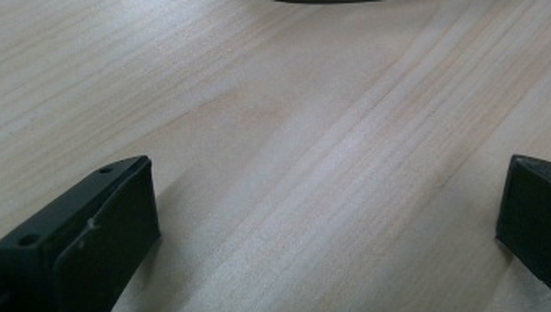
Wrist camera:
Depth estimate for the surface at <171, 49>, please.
approx. 13 centimeters
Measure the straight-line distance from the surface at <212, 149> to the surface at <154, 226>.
approx. 3 centimeters
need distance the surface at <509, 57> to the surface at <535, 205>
approx. 7 centimeters
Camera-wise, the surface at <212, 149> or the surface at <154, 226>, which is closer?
the surface at <154, 226>
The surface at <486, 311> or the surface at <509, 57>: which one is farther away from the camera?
the surface at <509, 57>
